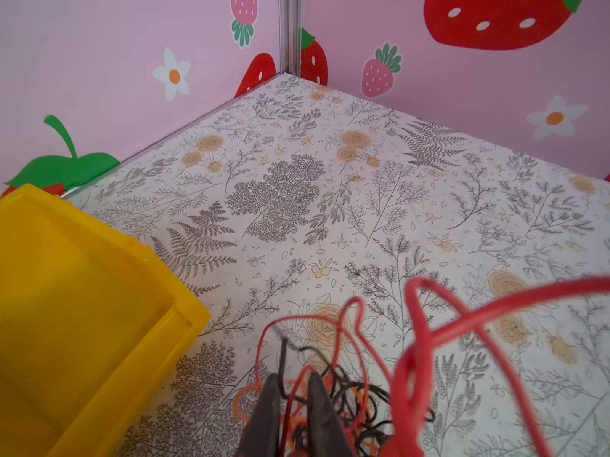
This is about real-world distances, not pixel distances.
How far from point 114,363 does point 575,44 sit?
0.613 meters

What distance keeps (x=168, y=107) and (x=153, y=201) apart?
183mm

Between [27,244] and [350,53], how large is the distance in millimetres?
559

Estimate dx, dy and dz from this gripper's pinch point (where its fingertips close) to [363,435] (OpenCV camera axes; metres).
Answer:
(0.045, 0.082, 0.085)

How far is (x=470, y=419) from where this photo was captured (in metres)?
0.187

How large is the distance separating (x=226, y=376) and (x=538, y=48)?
0.539 m

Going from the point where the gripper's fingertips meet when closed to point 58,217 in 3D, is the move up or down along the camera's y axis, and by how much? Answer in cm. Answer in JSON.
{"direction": "up", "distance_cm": 6.3}

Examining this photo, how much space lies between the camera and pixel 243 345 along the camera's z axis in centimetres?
21.0

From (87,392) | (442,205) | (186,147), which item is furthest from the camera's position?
(186,147)

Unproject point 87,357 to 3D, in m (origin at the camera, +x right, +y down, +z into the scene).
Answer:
(-0.175, 0.097, 0.194)

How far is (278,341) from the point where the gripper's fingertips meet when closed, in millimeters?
129

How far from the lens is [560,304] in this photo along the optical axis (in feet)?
0.817

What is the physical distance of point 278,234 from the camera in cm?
28.3

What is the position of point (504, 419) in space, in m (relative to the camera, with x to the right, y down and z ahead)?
(0.147, 0.132, 0.189)

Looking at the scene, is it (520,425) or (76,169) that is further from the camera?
(76,169)

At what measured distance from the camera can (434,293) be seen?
0.815ft

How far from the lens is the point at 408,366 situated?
0.343ft

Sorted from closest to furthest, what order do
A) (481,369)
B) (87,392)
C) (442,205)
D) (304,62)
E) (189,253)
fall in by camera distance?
(87,392) < (481,369) < (189,253) < (442,205) < (304,62)

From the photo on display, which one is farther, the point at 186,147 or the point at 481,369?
the point at 186,147

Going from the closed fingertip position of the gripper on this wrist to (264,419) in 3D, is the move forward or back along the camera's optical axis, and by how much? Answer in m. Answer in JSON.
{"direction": "back", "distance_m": 0.024}

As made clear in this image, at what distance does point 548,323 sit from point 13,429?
0.398m

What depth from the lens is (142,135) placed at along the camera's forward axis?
388 millimetres

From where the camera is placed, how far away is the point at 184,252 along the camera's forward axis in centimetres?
26.3

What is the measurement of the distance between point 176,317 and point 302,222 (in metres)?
0.160

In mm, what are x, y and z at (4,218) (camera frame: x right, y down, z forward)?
(-238, -8, 192)

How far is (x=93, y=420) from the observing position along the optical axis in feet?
0.459
